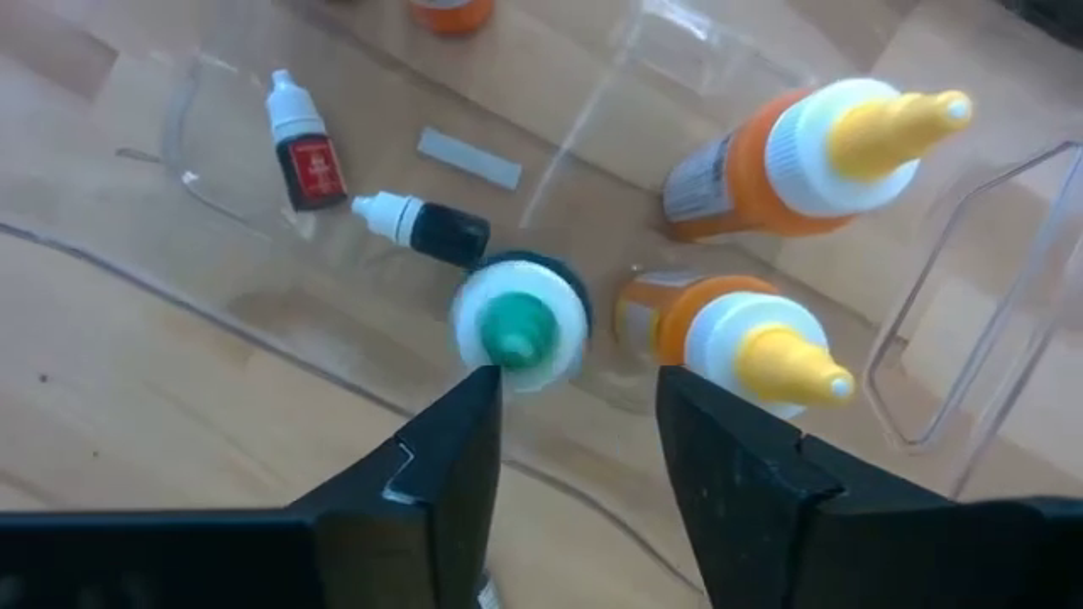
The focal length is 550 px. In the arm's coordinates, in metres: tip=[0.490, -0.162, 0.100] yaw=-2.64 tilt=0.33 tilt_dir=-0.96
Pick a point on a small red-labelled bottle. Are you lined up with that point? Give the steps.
Small red-labelled bottle: pixel (305, 144)
Going straight down, the gripper lands at: (578, 343)
Gap right in the picture ≈ -0.094 m
Gap up in the picture ≈ 0.070 m
Picture right, in the arm's axes = (cos(yaw), sin(yaw)) = (cos(-2.64), sin(-2.64)) = (-0.877, -0.481)
Picture up, in the arm's axes = (-sin(yaw), cos(yaw)) = (0.481, -0.877)
Move = gap right × picture right + gap up × picture up = -0.094 × (-0.877, -0.481) + 0.070 × (0.481, -0.877) = (0.116, -0.016) m
Goal = tip + move = (0.490, -0.162) + (0.116, -0.016) = (0.606, -0.178) m
Length of the move = √(0.116² + (-0.016)²) = 0.117 m
Lined up (within 0.02 m)? 0.117 ≥ 0.02, so no
